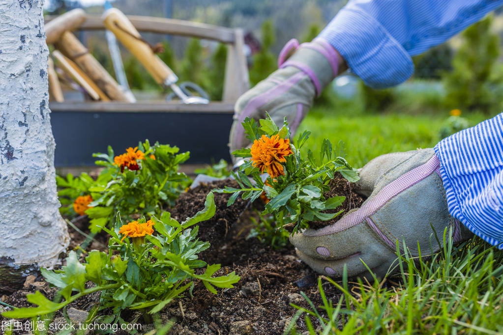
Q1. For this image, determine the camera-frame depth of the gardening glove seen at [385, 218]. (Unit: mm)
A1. 556 mm

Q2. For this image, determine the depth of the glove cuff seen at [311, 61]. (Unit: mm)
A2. 720 mm

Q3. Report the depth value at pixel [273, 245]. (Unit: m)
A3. 0.682 m

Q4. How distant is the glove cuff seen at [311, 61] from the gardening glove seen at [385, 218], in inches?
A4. 10.4 in

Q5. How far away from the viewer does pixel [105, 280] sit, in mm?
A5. 517 mm

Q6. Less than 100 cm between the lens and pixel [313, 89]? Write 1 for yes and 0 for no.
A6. 1

